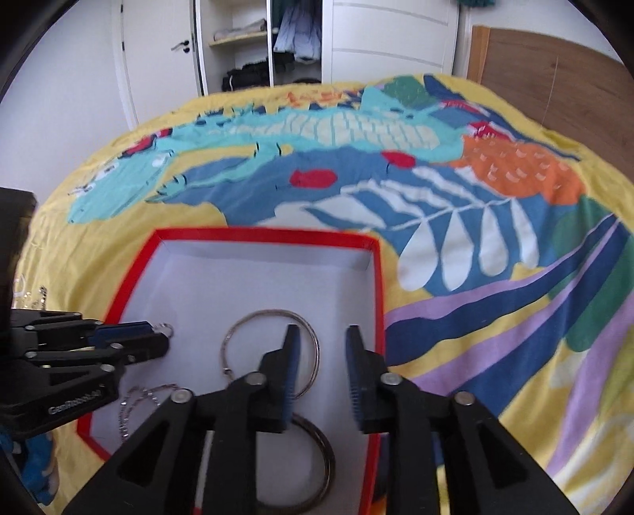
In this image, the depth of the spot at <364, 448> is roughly 4.5 inches.
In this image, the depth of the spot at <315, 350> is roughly 6.3 inches.
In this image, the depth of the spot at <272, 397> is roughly 2.8 inches.
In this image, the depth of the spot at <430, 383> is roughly 5.2 inches.
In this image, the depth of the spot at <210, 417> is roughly 2.4 inches.
